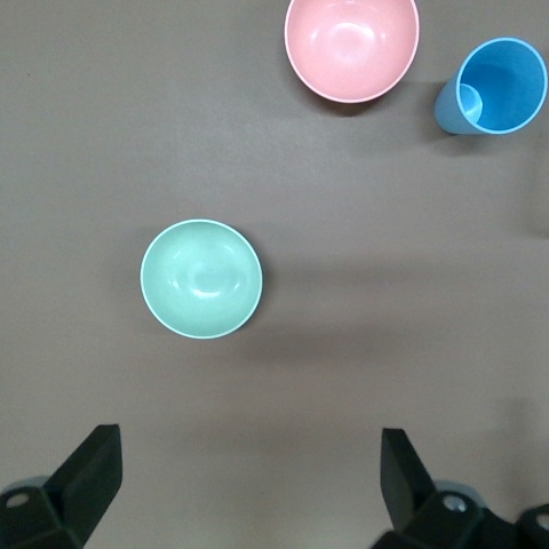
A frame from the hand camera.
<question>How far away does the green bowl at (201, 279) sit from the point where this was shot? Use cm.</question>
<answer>53.5 cm</answer>
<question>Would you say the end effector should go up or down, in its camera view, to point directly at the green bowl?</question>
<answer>up</answer>
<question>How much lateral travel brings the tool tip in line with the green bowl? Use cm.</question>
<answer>left by 8.5 cm</answer>
